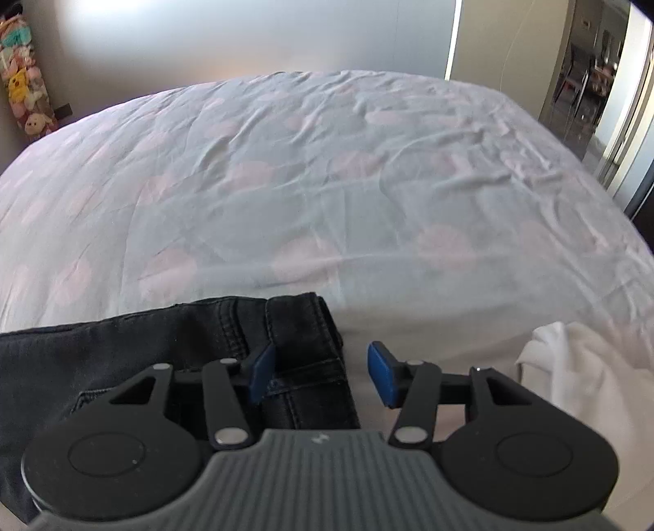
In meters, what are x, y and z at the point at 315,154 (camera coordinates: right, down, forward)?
(-0.010, -0.186, 0.442)

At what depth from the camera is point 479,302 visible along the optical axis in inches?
11.17

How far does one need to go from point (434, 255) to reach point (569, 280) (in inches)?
7.72

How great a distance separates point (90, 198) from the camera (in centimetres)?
40.4

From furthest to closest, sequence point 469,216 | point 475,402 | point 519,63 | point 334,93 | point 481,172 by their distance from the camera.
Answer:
point 519,63, point 334,93, point 481,172, point 469,216, point 475,402

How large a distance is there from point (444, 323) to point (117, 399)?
26.6 centimetres

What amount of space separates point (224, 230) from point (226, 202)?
0.053 meters

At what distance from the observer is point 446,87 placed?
27.52 inches

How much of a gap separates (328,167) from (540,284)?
1.052 ft

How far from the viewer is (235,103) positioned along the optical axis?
1.959 ft

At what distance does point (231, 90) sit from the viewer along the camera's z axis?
662mm

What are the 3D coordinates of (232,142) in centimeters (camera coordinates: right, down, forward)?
(-15.2, -22.8, 47.6)

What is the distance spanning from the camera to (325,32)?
3.879ft

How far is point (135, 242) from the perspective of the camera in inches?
13.44

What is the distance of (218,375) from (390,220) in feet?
0.996

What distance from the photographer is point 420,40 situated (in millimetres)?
1185

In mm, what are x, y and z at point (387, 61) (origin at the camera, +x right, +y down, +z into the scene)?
(340, -1125, 1300)

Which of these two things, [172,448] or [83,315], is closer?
[172,448]

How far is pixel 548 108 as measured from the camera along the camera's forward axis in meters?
1.402

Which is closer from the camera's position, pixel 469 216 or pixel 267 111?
pixel 469 216

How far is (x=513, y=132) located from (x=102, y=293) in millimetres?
808

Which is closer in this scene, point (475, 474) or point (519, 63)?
point (475, 474)

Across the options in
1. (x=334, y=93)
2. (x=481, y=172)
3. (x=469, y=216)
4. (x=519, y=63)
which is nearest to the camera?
(x=469, y=216)
